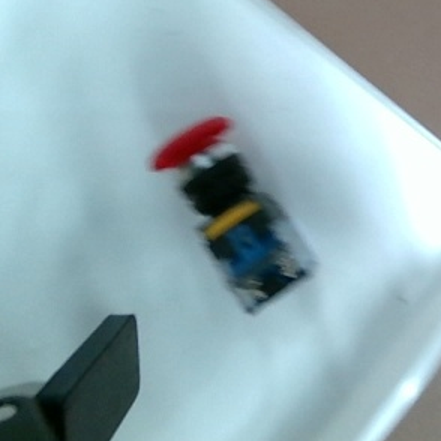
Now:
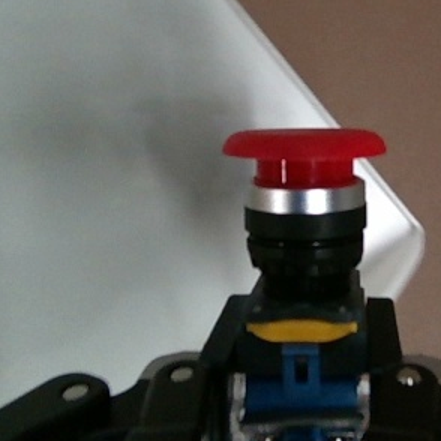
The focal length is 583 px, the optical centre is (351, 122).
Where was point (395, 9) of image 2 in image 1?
out of view
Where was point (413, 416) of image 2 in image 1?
on the gripper
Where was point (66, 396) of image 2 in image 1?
on the gripper
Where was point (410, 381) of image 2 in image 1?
on the gripper
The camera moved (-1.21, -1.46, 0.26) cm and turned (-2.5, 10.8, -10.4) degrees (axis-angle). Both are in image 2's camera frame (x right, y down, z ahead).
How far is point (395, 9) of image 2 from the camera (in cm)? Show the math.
In image 1: out of view, so can't triangulate
Depth by eye ≈ 28.0 cm
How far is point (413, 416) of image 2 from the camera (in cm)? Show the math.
In image 1: it moves with the camera, so can't triangulate
Depth by eye ≈ 10.5 cm
